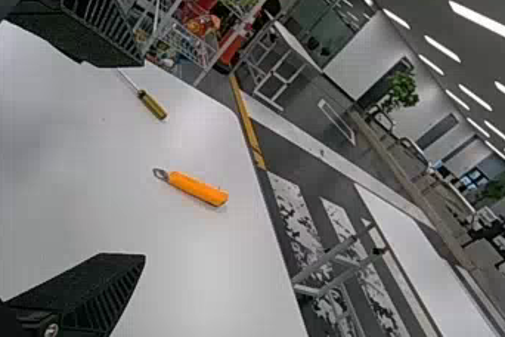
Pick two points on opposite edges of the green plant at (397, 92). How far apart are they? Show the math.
Actual size ≈ 81.4 cm
Endpoints: (394, 73), (401, 107)
Apparent size = √((401 − 394)² + (107 − 73)²) = 35 px
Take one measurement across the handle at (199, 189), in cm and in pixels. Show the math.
Actual size ≈ 11.6 cm
Endpoints: (169, 177), (226, 201)
Apparent size = √((226 − 169)² + (201 − 177)²) = 62 px
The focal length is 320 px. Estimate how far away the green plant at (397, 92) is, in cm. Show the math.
Distance from the camera = focal length × actual size ÷ apparent size = 320 × 81.4 ÷ 35 = 744.2 cm
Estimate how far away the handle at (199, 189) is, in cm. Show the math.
Distance from the camera = focal length × actual size ÷ apparent size = 320 × 11.6 ÷ 62 = 59.9 cm
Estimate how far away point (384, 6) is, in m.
7.274
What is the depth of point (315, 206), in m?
2.852
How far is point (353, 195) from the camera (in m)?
3.848
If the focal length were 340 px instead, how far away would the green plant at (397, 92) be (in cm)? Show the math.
Distance from the camera = focal length × actual size ÷ apparent size = 340 × 81.4 ÷ 35 = 790.7 cm
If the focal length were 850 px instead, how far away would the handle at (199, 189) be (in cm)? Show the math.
Distance from the camera = focal length × actual size ÷ apparent size = 850 × 11.6 ÷ 62 = 159.0 cm
